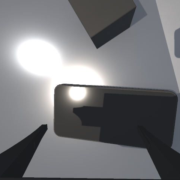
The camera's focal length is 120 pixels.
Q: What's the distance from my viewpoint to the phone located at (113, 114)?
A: Around 153 mm.
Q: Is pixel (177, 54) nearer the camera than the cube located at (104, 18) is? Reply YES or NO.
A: NO
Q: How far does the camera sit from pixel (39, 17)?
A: Around 167 mm.
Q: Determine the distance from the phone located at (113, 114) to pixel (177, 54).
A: roughly 100 mm
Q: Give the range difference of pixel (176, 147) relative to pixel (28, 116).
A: -34 mm.
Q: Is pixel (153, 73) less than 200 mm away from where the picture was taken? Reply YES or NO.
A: YES
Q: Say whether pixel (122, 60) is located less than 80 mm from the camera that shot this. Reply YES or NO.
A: NO
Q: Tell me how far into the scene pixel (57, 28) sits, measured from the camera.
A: Roughly 164 mm from the viewpoint.
